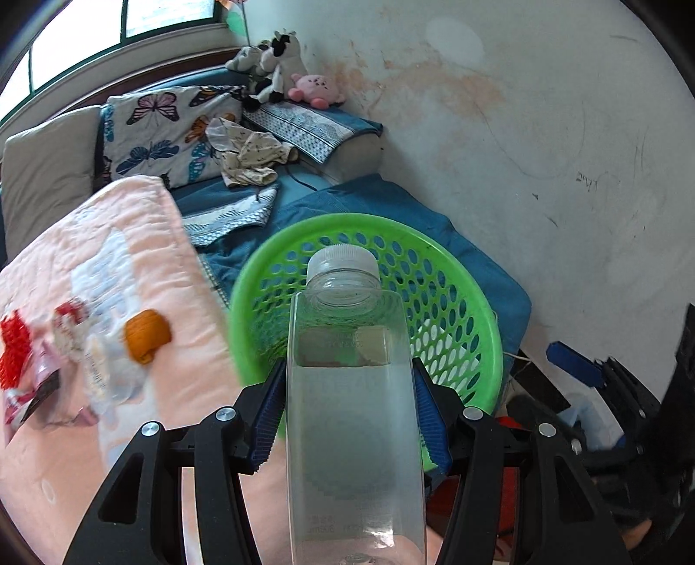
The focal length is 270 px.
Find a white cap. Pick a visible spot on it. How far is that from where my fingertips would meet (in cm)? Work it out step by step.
Where the fingertips would meet: at (345, 365), depth ≈ 13.1 cm
White cap: at (343, 256), depth ≈ 13.2 cm
Forward = object depth − fingertip depth = 13.2 − 13.1 = 0.1 cm
Right of the fingertips ≈ -0.1 cm
Down from the fingertips ≈ -5.4 cm
Straight-line distance = √(forward² + right² + down²) = √(0.1² + (-0.1)² + (-5.4)²) = 5.4 cm
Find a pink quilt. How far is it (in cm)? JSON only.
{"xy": [129, 228], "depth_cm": 25.3}
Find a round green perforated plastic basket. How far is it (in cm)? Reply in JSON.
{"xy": [452, 324], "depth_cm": 32.1}
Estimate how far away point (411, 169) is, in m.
0.84
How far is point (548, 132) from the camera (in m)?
0.45
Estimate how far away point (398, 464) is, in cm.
8.6
